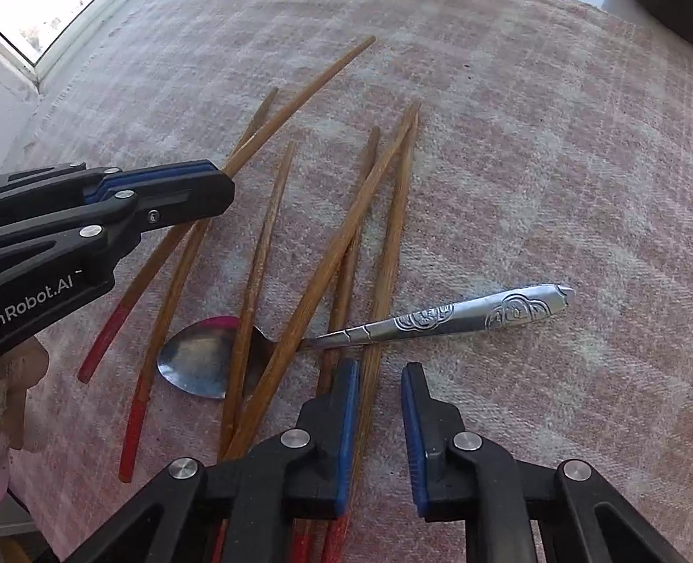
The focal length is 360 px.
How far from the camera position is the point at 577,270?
0.394ft

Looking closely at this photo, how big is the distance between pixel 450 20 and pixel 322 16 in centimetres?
8.5

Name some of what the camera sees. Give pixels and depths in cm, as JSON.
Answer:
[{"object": "metal spoon", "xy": [431, 320], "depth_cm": 12.5}, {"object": "loose chopsticks", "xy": [341, 241], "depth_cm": 14.4}]

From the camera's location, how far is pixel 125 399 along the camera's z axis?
15.5 centimetres

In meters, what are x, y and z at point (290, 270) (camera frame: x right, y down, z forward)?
(-0.023, -0.005, 0.149)

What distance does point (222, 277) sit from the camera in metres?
0.157

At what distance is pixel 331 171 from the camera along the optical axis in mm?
157

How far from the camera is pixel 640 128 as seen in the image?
12.5cm

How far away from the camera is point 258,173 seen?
6.59 inches

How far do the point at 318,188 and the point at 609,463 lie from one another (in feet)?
0.548

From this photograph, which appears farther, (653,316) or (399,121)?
(399,121)

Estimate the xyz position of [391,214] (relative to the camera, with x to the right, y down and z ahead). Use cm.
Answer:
(1.8, -2.7, 14.3)

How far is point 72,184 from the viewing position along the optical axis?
4.49 inches

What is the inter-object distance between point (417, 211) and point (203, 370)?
107 millimetres

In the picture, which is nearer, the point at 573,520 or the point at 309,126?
the point at 573,520

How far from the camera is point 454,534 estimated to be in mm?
106

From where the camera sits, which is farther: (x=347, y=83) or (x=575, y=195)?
(x=347, y=83)

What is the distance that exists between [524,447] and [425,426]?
55mm
